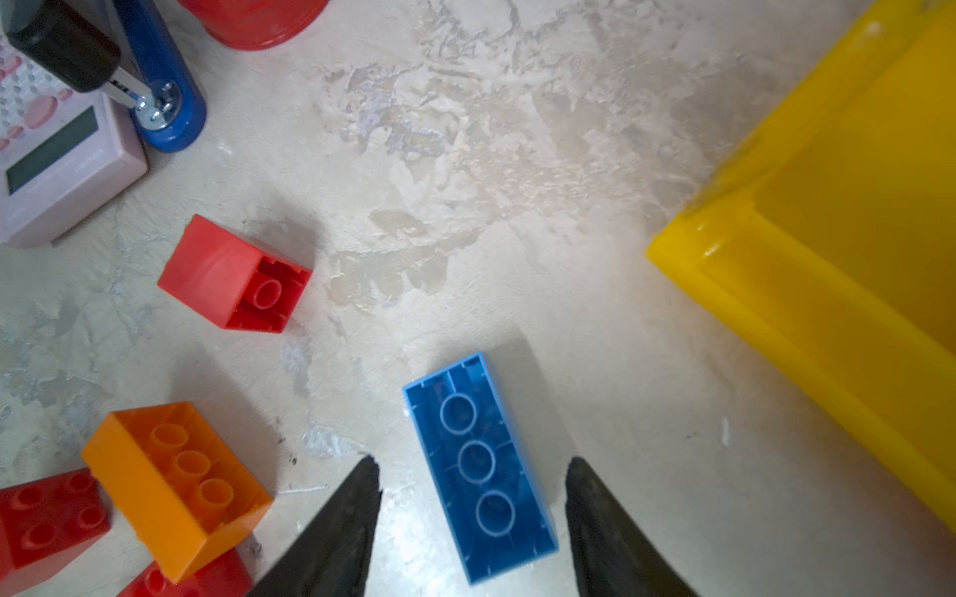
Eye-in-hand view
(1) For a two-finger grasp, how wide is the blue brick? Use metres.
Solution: About 0.034 metres.
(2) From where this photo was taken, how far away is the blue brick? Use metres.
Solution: About 0.124 metres.
